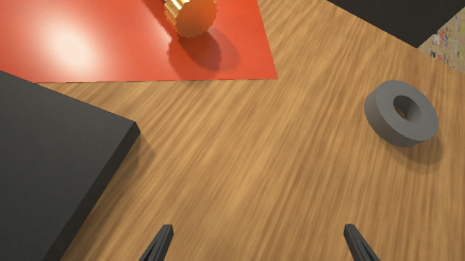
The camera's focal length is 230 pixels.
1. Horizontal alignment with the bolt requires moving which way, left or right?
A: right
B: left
B
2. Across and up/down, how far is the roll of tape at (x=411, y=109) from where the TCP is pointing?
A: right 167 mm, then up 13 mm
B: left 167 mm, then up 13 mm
A
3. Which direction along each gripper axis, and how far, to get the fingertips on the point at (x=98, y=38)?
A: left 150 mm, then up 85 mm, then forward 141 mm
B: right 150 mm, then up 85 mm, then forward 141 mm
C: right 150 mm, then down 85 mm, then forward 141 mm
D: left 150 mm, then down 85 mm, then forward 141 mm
A
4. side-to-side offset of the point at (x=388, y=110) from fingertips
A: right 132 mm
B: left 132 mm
A
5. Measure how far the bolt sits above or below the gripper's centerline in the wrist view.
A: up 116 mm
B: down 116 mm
A
